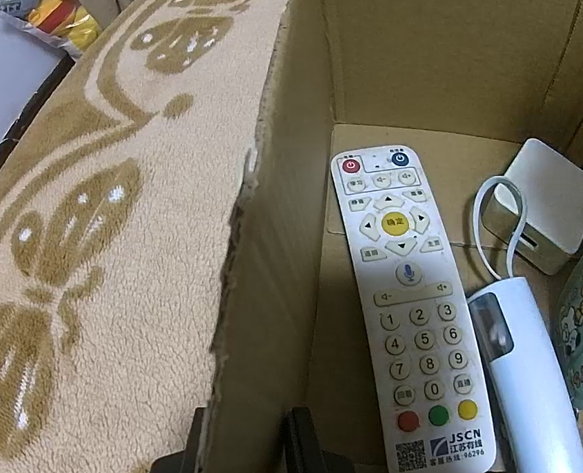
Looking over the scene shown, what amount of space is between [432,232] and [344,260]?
41 mm

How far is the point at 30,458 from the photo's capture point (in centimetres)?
17.1

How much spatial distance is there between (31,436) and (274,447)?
16.2 cm

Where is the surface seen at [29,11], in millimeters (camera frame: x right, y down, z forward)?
(-603, -586, 788)

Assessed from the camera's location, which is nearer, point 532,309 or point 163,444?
point 532,309

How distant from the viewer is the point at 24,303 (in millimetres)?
227

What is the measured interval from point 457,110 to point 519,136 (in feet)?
0.130

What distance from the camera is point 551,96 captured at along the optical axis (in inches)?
6.87

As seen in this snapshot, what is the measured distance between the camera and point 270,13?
31.3cm

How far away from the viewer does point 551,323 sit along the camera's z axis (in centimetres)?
15.8

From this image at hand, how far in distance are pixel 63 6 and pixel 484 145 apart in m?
1.035

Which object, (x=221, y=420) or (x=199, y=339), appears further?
(x=199, y=339)

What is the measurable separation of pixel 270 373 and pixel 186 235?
13.5 cm

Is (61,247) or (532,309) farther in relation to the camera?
(61,247)

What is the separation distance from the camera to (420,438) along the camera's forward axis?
0.436ft

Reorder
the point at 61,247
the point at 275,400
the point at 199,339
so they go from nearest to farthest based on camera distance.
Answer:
the point at 275,400 → the point at 199,339 → the point at 61,247

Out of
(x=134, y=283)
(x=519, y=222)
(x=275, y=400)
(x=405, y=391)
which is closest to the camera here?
(x=275, y=400)

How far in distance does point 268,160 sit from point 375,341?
91mm

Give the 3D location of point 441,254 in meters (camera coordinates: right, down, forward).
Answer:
(0.061, 0.006, 0.165)

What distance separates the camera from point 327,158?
198 millimetres

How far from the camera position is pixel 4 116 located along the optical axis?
3.010ft

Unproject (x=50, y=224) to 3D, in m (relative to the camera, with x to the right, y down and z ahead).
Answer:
(-0.162, -0.014, 0.257)

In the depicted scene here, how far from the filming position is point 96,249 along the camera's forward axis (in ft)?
0.755
